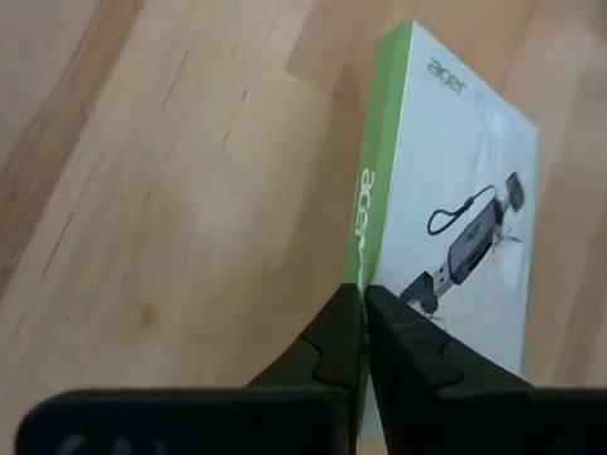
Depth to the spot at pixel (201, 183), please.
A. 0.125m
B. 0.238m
A.
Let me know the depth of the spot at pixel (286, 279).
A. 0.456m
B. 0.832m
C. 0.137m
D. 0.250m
C.
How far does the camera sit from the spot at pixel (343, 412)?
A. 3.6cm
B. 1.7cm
A.
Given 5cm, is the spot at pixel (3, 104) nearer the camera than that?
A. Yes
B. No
B.
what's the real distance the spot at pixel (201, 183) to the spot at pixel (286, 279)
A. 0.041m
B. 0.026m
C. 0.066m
A.
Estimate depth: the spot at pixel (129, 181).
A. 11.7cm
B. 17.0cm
A.
